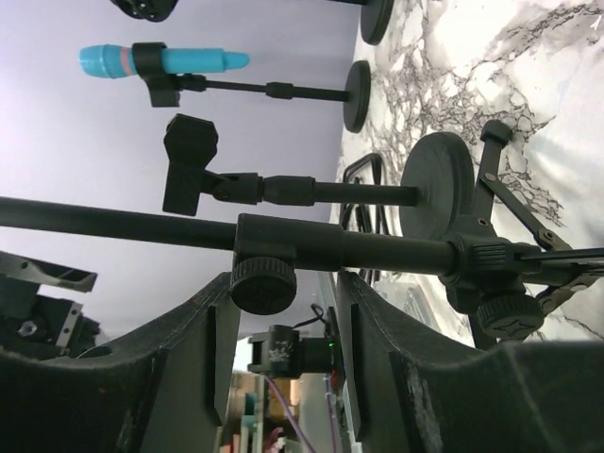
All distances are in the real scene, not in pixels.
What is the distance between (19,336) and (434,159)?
442mm

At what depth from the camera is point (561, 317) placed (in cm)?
18.6

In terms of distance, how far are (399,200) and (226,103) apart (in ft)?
1.670

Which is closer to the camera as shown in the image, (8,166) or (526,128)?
(526,128)

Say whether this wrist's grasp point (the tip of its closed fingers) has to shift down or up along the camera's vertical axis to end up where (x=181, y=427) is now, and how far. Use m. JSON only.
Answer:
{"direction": "down", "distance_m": 0.021}

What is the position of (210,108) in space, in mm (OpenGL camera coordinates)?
(-181, 233, -714)

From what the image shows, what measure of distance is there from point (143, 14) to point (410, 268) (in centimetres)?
43.9

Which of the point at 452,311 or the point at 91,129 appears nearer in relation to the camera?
the point at 452,311

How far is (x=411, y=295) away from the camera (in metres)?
0.348

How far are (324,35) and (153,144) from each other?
1.281 ft

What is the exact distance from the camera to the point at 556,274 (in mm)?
145

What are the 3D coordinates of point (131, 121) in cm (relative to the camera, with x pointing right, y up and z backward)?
(-33.5, 20.8, -71.3)

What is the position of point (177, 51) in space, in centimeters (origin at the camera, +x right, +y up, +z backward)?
(-17.6, 24.6, -51.0)

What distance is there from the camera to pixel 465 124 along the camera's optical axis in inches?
11.07

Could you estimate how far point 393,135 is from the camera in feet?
1.437

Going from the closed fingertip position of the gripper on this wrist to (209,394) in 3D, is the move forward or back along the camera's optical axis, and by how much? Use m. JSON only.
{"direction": "back", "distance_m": 0.055}

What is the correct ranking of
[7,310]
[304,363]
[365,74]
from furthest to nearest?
[304,363]
[365,74]
[7,310]

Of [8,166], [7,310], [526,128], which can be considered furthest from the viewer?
[8,166]

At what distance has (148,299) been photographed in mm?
935

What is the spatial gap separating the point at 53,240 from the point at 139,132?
35.0cm

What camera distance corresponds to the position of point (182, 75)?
0.548m

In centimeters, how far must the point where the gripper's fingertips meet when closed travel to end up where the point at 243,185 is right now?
15.6

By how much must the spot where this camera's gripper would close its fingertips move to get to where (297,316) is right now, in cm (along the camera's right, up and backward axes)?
(-1.3, -22.1, -86.3)

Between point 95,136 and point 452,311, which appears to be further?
point 95,136

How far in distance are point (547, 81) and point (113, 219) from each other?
0.747ft

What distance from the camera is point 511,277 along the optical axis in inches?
5.38

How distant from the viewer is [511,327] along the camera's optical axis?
0.436 ft
